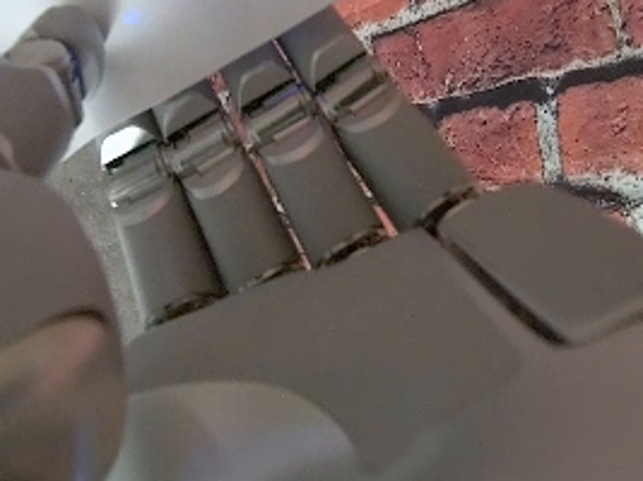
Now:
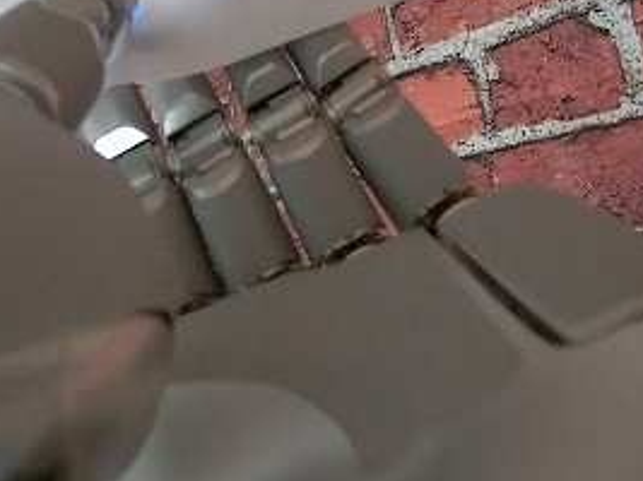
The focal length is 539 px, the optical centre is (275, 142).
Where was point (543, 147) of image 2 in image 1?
[454, 17]
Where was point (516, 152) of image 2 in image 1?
[435, 21]
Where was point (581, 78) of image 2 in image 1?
out of view
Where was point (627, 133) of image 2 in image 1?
out of view
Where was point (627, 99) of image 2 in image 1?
out of view
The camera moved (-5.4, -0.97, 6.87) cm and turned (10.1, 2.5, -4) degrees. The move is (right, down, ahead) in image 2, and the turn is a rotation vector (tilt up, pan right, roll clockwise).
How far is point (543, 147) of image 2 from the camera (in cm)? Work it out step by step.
Same point in image 1: (454, 17)
Lens distortion: small, but non-square pixels can throw off triangulation
Depth by eye: about 35.3 cm
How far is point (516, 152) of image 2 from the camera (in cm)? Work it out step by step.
Same point in image 1: (435, 21)
Lens distortion: small, but non-square pixels can throw off triangulation
Depth by eye: about 36.6 cm
